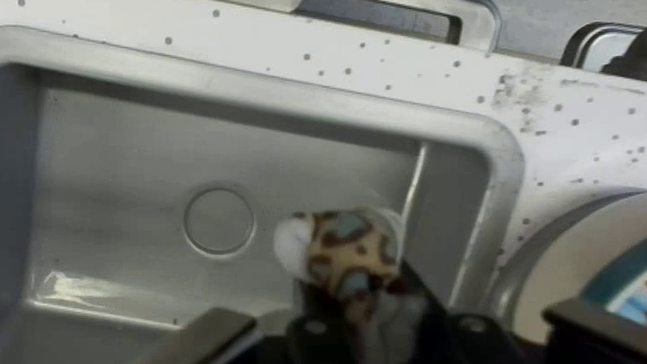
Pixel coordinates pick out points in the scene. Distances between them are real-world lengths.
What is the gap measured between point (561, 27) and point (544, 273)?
68.2 centimetres

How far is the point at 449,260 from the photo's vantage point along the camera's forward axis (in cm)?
32.6

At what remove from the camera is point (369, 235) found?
15.2 cm

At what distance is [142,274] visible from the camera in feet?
1.160

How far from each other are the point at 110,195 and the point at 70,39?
106mm

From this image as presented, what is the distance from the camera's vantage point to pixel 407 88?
290mm

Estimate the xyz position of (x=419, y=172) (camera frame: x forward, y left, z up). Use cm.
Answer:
(36.8, -5.2, 0.5)

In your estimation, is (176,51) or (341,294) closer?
(341,294)

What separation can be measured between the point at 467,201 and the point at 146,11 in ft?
0.556

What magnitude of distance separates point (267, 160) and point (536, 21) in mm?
637

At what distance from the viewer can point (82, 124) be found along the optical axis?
0.339 metres

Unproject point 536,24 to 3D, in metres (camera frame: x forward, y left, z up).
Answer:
(0.887, -0.268, 0.199)

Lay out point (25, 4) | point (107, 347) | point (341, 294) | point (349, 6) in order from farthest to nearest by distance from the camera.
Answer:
point (349, 6), point (107, 347), point (25, 4), point (341, 294)

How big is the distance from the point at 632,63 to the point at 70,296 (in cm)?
31.4

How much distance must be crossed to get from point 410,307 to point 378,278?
0.010 metres

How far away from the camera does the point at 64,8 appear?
0.869 feet

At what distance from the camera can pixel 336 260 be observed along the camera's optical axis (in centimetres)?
15.0

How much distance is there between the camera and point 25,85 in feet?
1.013

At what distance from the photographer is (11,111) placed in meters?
0.299

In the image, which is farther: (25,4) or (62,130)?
(62,130)

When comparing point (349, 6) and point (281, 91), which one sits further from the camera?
point (349, 6)

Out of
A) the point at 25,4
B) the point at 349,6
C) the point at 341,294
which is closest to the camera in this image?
the point at 341,294

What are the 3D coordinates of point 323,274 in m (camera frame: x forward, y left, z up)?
(0.150, 0.000, -0.021)
